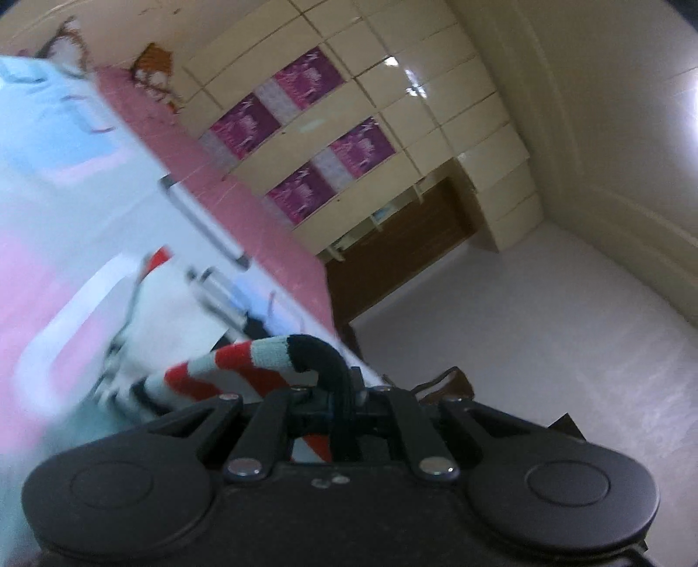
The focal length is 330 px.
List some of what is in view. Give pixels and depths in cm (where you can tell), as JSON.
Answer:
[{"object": "brown door", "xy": [392, 244], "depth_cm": 355.8}, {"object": "sheet", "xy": [66, 175]}, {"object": "pale floor", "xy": [546, 326], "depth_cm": 245.2}]

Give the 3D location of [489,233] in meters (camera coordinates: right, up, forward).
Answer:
(1.621, 0.710, 3.279)

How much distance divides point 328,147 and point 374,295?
6.333 ft

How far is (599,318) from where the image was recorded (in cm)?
212.8

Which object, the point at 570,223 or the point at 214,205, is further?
the point at 570,223

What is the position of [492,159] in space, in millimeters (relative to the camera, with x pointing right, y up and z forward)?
(1463, 1344, 2722)

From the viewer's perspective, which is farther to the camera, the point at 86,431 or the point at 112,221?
the point at 112,221

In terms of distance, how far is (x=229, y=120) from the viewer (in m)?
2.17

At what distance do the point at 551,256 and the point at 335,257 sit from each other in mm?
2271

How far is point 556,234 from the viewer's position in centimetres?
297.8

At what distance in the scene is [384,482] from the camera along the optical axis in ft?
0.18

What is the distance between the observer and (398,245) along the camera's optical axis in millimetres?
3572

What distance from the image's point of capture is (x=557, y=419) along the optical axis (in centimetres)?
189.6

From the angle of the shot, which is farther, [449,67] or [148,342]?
[449,67]

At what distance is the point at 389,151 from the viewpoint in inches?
101.33

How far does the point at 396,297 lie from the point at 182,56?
3.37m

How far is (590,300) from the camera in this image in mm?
2292

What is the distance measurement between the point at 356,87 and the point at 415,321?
241.1 centimetres
